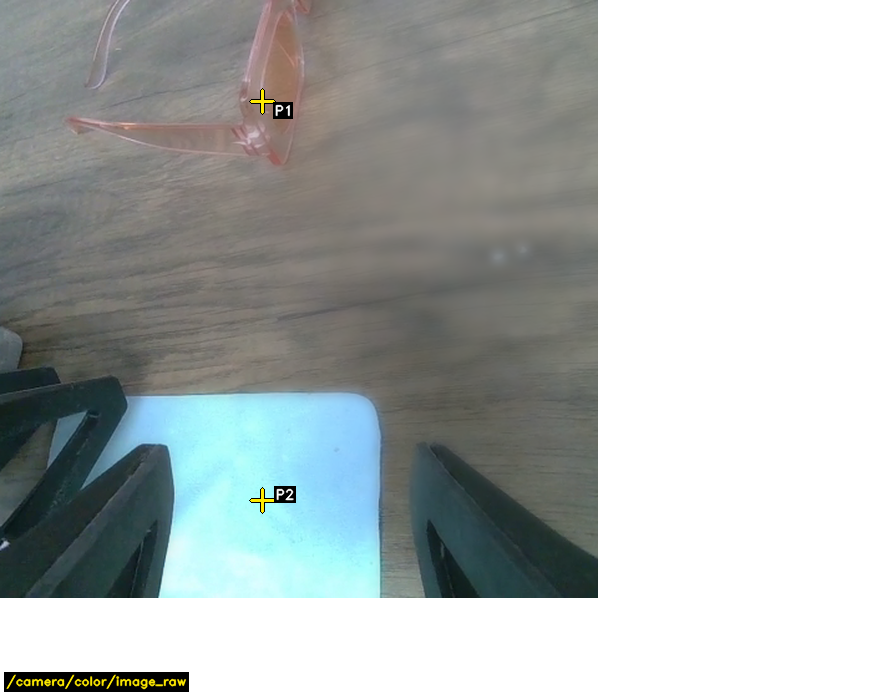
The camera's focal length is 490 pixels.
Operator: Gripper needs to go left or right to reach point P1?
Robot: Left.
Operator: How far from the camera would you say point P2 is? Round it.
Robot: 0.17 metres.
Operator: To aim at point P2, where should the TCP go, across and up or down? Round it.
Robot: 0.01 metres to the left and 0.06 metres down.
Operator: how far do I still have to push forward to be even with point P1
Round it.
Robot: 0.13 metres.
